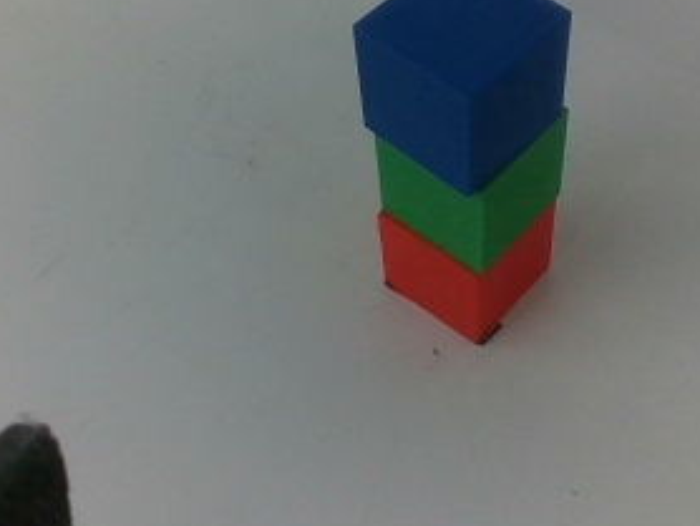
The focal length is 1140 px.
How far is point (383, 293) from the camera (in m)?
0.483
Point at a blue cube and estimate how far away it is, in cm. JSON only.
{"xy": [462, 44], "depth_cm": 35.0}
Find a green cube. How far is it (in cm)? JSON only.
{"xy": [472, 225], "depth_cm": 40.1}
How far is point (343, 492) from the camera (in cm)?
43.5
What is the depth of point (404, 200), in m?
0.425
